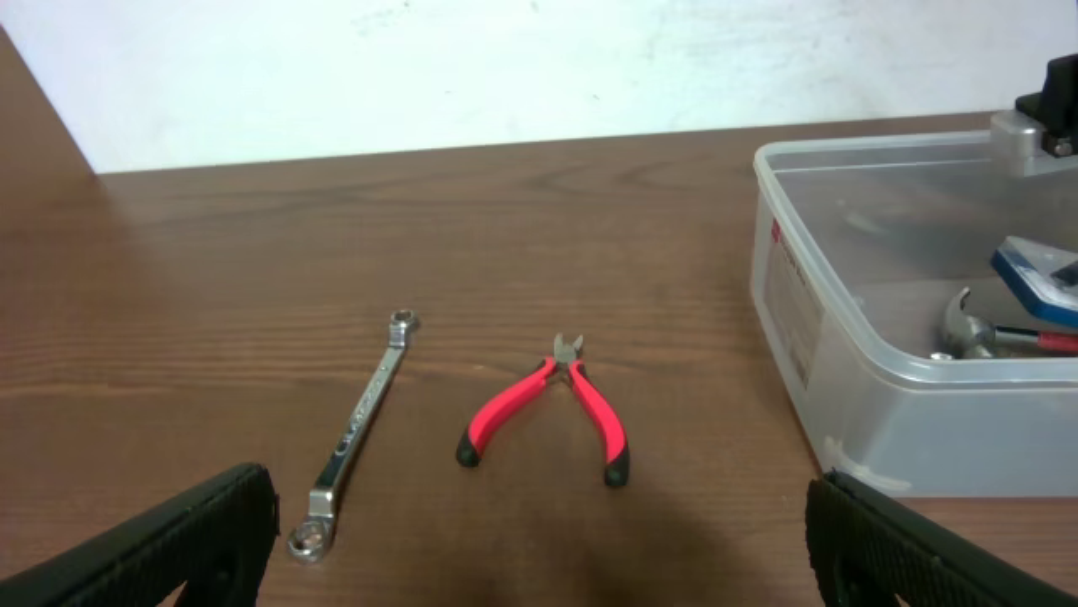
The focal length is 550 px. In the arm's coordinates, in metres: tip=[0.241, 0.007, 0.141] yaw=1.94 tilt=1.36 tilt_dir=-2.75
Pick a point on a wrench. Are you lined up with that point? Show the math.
Wrench: at (312, 537)
Going straight down, the gripper lands: below the image
Offset right in the image ≈ -0.121 m
Offset up in the image ≈ 0.079 m
Image right, in the arm's axes = (cos(yaw), sin(yaw)) = (cos(1.94), sin(1.94)) = (-0.361, 0.933)
Image up, in the arm's axes = (-sin(yaw), cos(yaw)) = (-0.933, -0.361)
Move = offset right × image right + offset up × image up = -0.121 × (-0.361, 0.933) + 0.079 × (-0.933, -0.361) = (-0.030, -0.141) m
Target = tip + move = (0.241, 0.007) + (-0.030, -0.141) = (0.211, -0.134) m
Distance to move = √((-0.030)² + (-0.141)²) = 0.144 m
Lined up (within 0.02 m)? 0.144 ≥ 0.02, so no
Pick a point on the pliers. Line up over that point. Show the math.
Pliers: at (563, 365)
Going straight down, the gripper lands: below the image
Offset right in the image ≈ 0.001 m
Offset up in the image ≈ 0.179 m
Image right, in the arm's axes = (cos(yaw), sin(yaw)) = (cos(1.94), sin(1.94)) = (-0.361, 0.933)
Image up, in the arm's axes = (-sin(yaw), cos(yaw)) = (-0.933, -0.361)
Move = offset right × image right + offset up × image up = 0.001 × (-0.361, 0.933) + 0.179 × (-0.933, -0.361) = (-0.167, -0.064) m
Target = tip + move = (0.241, 0.007) + (-0.167, -0.064) = (0.074, -0.057) m
Distance to move = √((-0.167)² + (-0.064)²) = 0.179 m
Lined up before the move (within 0.02 m)? 0.179 ≥ 0.02, so no
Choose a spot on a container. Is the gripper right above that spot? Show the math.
Container: at (888, 211)
Going straight down, the gripper lands: below the image
Offset right in the image ≈ 0.203 m
Offset up in the image ≈ 0.243 m
Image right, in the arm's axes = (cos(yaw), sin(yaw)) = (cos(1.94), sin(1.94)) = (-0.361, 0.933)
Image up, in the arm's axes = (-sin(yaw), cos(yaw)) = (-0.933, -0.361)
Move = offset right × image right + offset up × image up = 0.203 × (-0.361, 0.933) + 0.243 × (-0.933, -0.361) = (-0.300, 0.102) m
Target = tip + move = (0.241, 0.007) + (-0.300, 0.102) = (-0.059, 0.109) m
Distance to move = √((-0.300)² + 0.102²) = 0.317 m
Lined up (within 0.02 m)? 0.317 ≥ 0.02, so no
